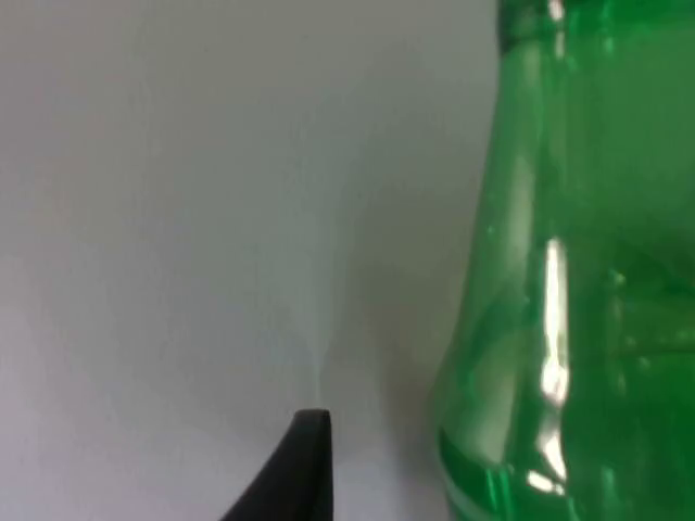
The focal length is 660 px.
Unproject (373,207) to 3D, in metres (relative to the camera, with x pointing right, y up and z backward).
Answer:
(0.004, 0.012, -0.120)

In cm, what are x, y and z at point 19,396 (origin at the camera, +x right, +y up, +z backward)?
(-6.0, -2.3, -12.2)

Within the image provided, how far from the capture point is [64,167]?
0.114 metres

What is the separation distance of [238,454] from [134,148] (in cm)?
6.0

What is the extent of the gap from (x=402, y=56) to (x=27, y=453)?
3.89 inches

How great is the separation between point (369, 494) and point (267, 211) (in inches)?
2.36

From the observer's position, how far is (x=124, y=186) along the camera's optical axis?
0.379ft

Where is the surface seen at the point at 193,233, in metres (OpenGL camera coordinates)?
(-0.028, 0.007, -0.118)

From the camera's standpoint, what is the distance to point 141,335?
12.1 centimetres

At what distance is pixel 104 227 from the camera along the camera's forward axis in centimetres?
11.7

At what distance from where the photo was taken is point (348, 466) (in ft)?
0.432

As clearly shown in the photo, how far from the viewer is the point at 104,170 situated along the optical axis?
0.115 m

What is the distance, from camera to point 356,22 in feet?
0.372

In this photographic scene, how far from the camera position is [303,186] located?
0.118m

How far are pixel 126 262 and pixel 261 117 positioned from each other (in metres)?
0.035

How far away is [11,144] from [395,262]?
2.70 inches

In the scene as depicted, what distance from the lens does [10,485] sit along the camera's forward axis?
0.125m
